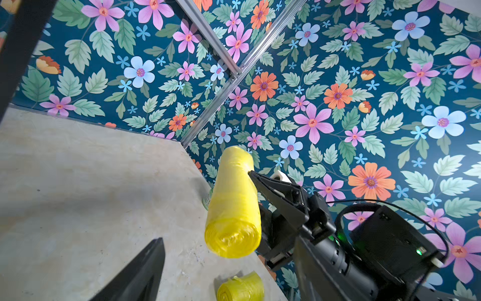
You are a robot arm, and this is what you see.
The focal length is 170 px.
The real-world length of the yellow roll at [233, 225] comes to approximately 12.8 centimeters.
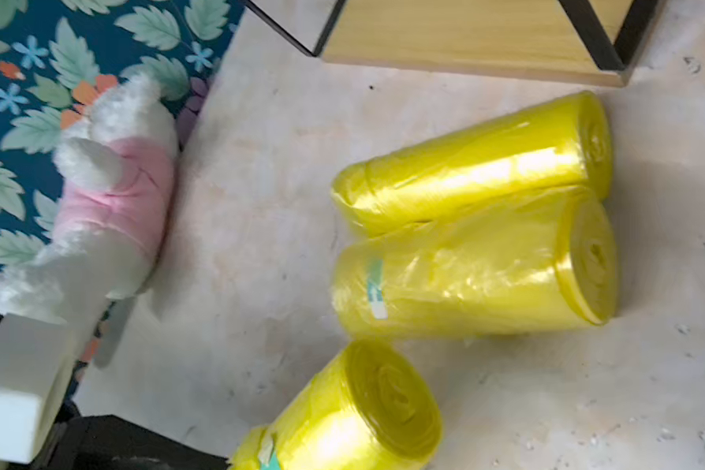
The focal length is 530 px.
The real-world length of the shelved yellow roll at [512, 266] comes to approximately 13.6 centimeters.
